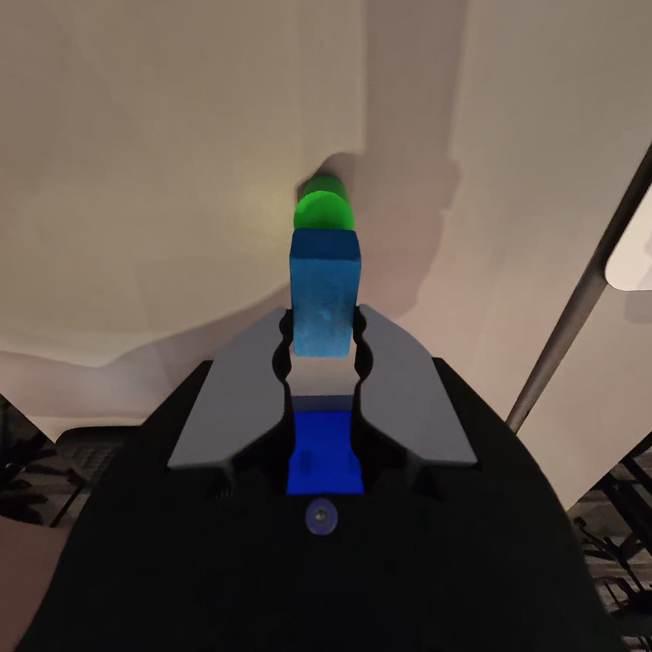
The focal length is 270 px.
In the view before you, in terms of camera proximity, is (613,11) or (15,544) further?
(15,544)

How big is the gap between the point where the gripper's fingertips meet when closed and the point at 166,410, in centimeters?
8.7

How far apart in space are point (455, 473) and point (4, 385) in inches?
17.89

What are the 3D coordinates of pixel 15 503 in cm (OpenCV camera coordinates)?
(-216.5, 123.5, 190.7)

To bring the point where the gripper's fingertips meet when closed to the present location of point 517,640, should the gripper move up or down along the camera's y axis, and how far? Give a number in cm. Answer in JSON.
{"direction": "down", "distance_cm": 5.0}

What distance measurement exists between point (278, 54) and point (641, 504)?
2.738 metres

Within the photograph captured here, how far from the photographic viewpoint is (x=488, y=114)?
16.0cm

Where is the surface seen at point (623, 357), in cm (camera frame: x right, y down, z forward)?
(28.7, 3.0, 26.4)

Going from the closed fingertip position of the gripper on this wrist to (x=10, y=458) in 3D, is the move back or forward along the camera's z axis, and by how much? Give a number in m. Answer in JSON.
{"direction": "forward", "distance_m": 1.422}

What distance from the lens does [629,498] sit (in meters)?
1.702

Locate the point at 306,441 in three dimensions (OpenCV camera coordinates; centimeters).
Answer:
(-2.0, 11.8, 28.0)

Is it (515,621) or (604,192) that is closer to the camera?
(515,621)

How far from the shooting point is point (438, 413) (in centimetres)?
7.5

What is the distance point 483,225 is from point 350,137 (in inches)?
4.37

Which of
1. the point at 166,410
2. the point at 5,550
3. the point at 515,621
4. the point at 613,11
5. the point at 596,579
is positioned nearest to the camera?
the point at 515,621

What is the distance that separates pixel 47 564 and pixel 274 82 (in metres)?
0.333

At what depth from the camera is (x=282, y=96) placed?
0.515 ft

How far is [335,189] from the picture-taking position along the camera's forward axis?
0.479ft

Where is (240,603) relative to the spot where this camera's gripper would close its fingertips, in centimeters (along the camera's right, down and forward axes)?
(-1.1, 4.8, -10.5)

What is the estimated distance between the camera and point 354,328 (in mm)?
123

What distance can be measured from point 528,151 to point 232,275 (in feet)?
0.720

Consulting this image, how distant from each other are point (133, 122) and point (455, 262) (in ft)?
0.766

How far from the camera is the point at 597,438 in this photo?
1.116ft

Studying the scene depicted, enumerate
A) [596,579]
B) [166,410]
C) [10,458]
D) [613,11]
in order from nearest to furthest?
1. [166,410]
2. [613,11]
3. [10,458]
4. [596,579]

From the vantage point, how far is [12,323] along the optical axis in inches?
9.95

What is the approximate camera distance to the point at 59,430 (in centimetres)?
34.9

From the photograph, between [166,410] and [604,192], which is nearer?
[166,410]
